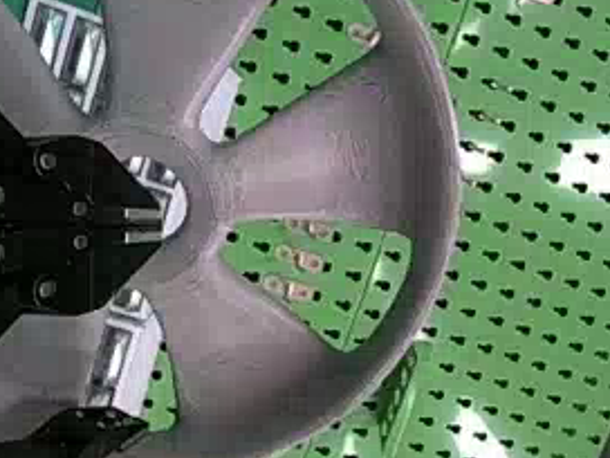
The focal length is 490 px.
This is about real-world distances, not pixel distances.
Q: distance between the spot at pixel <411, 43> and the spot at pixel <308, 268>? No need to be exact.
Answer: 57 cm.
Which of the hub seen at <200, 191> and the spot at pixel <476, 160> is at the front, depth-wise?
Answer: The hub seen at <200, 191>.
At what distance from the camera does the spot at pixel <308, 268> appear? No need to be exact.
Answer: 76 cm.
